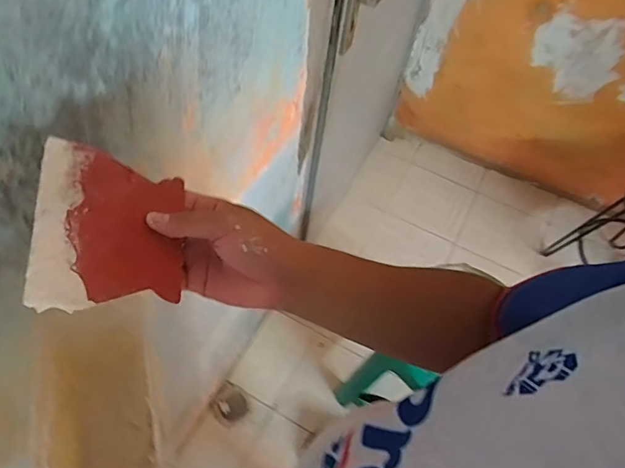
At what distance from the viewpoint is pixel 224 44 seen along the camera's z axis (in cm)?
66.0

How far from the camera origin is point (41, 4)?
0.37m

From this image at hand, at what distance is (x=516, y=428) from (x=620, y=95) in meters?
1.72

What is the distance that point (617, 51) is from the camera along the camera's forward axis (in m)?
1.55

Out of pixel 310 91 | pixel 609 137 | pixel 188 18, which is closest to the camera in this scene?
pixel 188 18

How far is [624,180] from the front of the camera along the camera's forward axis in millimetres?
1886

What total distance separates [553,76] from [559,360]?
170.9 centimetres

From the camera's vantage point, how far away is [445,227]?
2007 millimetres

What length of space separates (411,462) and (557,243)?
1.76 meters

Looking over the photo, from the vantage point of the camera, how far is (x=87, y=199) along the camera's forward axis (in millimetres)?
349

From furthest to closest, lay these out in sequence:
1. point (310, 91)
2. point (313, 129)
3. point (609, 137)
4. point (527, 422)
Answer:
point (609, 137) > point (313, 129) > point (310, 91) > point (527, 422)

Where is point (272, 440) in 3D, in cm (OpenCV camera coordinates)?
(-12.6, 63.6, 149.3)

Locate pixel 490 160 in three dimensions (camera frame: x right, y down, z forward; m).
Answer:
(0.744, -0.308, 2.117)

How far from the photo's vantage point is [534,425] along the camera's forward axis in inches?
10.35

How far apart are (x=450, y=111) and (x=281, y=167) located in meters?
1.17

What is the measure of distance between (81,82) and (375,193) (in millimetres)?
1654

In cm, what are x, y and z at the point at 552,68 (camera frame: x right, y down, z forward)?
(80.6, -56.0, 171.5)

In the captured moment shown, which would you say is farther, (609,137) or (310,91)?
(609,137)

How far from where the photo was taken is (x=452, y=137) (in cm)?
212.8

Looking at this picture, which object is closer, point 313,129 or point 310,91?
point 310,91

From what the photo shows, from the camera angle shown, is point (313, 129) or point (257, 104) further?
point (313, 129)

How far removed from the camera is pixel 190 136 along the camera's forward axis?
68.5 cm

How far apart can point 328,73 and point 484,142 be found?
1155 millimetres
